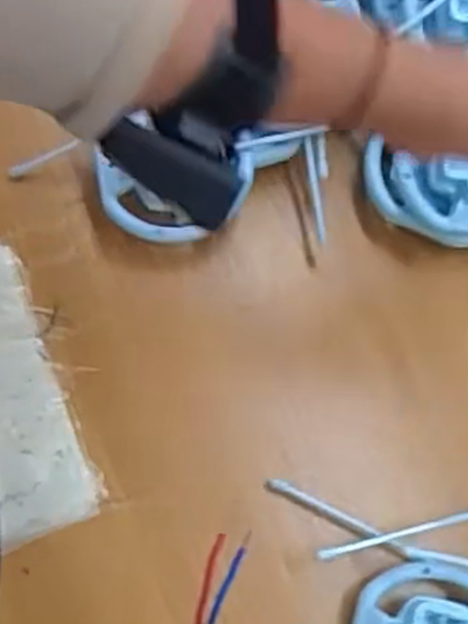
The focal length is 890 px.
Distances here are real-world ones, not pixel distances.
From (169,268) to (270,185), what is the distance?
0.293 feet

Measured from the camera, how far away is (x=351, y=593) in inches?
21.18

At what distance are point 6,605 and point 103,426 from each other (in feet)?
0.41

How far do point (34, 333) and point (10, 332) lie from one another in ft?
0.05

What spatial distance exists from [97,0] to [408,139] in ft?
0.51

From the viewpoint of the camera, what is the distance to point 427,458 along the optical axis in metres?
0.59

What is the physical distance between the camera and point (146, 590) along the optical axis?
20.56 inches

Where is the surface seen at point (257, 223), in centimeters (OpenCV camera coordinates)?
(1.5, -5.9, 61.4)

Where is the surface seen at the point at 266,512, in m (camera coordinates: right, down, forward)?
(0.021, 0.126, 0.553)

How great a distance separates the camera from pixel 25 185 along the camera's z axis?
0.60 metres

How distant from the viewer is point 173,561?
532 millimetres

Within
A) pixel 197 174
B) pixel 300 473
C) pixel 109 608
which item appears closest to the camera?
pixel 197 174

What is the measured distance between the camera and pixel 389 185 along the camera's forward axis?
0.61 metres

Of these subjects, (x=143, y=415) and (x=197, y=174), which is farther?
(x=143, y=415)

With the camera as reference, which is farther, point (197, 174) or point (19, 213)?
point (19, 213)

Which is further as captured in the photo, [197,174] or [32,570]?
[32,570]

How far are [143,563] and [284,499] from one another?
0.319ft

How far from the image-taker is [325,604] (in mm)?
537

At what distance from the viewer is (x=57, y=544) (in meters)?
0.53

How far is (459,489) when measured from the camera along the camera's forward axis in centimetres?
58.9

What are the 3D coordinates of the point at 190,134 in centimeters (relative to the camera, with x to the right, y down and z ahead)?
(-2.1, -8.1, 42.0)

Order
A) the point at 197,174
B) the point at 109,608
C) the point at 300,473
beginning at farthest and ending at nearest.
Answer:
the point at 300,473 → the point at 109,608 → the point at 197,174

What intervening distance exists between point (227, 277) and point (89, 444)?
147 mm
